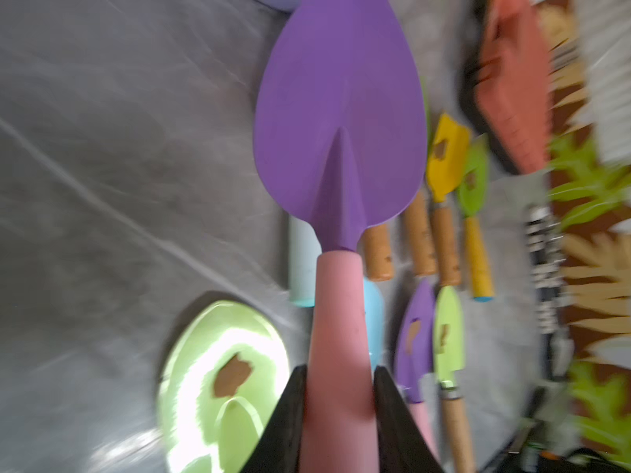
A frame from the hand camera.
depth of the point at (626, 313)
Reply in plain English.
Judging by eye, the point at (626, 313) is 49.6 cm from the camera.
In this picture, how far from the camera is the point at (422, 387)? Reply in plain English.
From where the picture was taken, the point at (422, 387) is about 27.4 cm away.
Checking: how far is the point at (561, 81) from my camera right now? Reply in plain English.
The camera sees the point at (561, 81) at a depth of 61.0 cm.
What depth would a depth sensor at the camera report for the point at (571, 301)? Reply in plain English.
Judging by eye, the point at (571, 301) is 57.4 cm from the camera.
